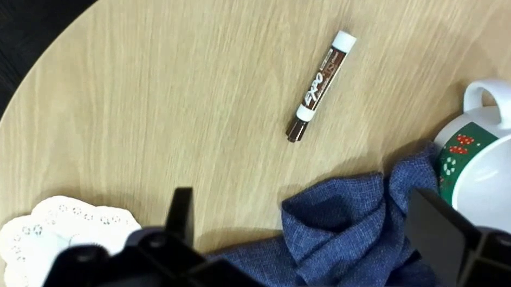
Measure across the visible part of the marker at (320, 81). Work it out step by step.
Real size: about 11.7 cm
Opposite edges: (288, 140), (348, 33)
Apparent size = sqrt((348 - 288)^2 + (140 - 33)^2) = 123 px
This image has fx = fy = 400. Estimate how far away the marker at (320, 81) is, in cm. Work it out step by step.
Distance = focal length * real size / apparent size = 400 * 11.7 / 123 = 38.0 cm
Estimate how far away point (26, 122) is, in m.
0.434
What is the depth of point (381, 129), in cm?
42.3
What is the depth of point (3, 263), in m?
0.520
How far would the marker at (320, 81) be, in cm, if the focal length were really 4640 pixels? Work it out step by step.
Distance = focal length * real size / apparent size = 4640 * 11.7 / 123 = 441.4 cm
